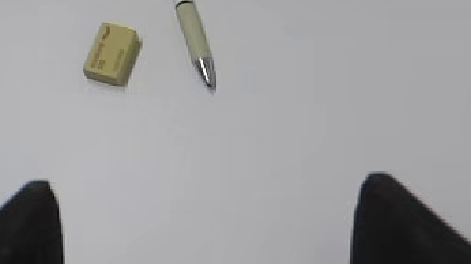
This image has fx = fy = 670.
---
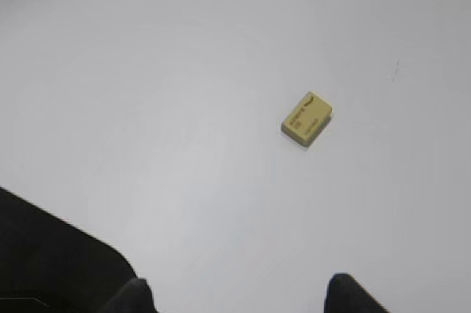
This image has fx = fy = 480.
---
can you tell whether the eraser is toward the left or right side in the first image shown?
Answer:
Left
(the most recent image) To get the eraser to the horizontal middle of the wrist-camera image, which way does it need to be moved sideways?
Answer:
Left
